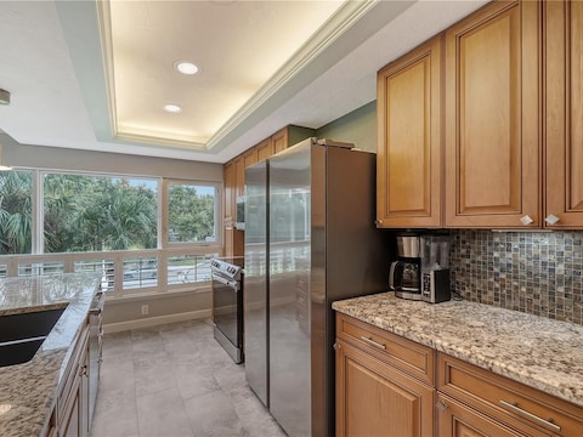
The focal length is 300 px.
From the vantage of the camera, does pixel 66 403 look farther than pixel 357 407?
No

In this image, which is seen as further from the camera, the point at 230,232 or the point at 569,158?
the point at 230,232

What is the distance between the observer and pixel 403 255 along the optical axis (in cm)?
173

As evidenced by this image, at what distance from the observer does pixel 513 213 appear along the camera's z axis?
1278mm

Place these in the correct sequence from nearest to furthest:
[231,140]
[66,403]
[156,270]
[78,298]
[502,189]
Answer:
[66,403], [502,189], [78,298], [231,140], [156,270]

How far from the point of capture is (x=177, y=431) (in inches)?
73.4

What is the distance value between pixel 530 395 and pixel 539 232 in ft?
2.77

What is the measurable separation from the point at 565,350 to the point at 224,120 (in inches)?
117

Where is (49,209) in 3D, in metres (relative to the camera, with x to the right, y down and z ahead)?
(-2.88, -0.11, 3.29)

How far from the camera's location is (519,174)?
49.5 inches

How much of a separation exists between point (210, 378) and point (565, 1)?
304 centimetres

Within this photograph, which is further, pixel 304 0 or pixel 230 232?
pixel 230 232

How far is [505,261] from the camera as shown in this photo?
5.23 ft

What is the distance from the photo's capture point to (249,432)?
1.88 m

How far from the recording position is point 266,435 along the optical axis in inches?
73.1

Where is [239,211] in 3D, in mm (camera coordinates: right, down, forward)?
(-607, -76, 3353)

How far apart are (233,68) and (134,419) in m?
2.53

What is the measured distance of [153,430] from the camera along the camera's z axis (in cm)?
186

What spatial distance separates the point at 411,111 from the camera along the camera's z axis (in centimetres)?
165

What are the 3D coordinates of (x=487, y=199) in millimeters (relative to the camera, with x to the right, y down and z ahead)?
(844, -82, 1355)

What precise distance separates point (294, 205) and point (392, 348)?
2.95ft

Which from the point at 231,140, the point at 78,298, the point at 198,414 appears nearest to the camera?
the point at 78,298

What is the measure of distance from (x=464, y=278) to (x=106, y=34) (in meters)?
2.34
